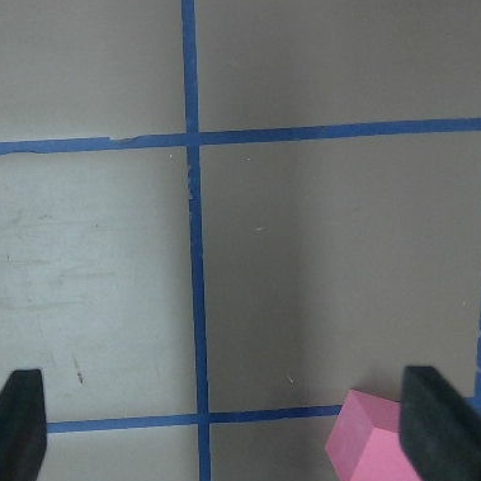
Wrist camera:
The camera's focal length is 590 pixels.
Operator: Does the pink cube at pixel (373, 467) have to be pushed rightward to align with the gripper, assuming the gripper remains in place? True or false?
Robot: false
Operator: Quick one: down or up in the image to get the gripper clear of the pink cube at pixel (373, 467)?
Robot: up
